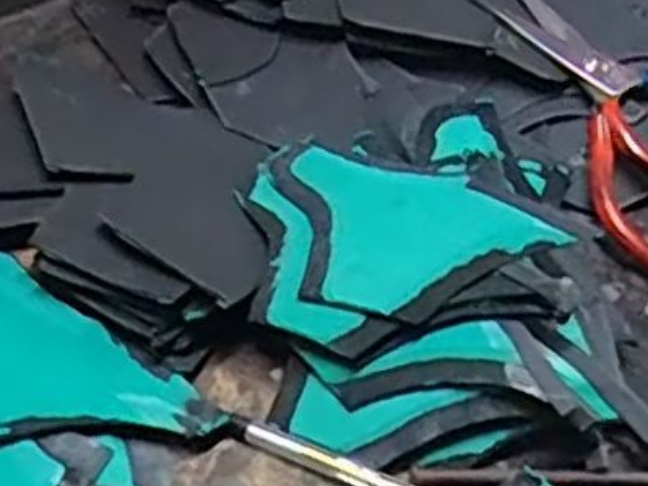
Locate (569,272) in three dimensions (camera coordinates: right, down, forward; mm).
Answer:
(100, 12, 427)

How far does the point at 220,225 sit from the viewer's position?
45.0 centimetres

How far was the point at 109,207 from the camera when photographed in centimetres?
45.8

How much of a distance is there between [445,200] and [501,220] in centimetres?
2.7

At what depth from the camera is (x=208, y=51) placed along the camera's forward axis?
0.541 metres

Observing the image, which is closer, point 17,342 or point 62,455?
point 62,455

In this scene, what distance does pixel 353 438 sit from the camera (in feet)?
1.269

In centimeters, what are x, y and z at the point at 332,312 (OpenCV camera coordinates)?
(0.3, 2.7, 40.1)

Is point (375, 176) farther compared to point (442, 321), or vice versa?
point (375, 176)

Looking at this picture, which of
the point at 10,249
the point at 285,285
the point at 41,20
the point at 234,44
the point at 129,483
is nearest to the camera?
the point at 129,483

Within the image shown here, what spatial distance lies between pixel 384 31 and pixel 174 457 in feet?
0.792

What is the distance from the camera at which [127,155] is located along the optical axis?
1.569 ft

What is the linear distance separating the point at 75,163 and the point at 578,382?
236 mm

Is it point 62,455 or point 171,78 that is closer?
point 62,455

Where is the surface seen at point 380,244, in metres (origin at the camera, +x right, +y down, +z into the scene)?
(0.022, 0.001, 0.411)

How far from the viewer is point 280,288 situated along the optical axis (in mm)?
415

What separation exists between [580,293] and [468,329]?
0.182ft

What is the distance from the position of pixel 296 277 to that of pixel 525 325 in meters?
0.091

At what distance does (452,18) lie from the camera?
20.56 inches

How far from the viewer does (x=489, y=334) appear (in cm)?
39.1

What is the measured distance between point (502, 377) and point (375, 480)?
5.9 cm

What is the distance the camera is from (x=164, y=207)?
1.506 feet

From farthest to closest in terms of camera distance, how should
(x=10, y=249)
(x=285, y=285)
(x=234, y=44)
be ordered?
(x=234, y=44)
(x=10, y=249)
(x=285, y=285)
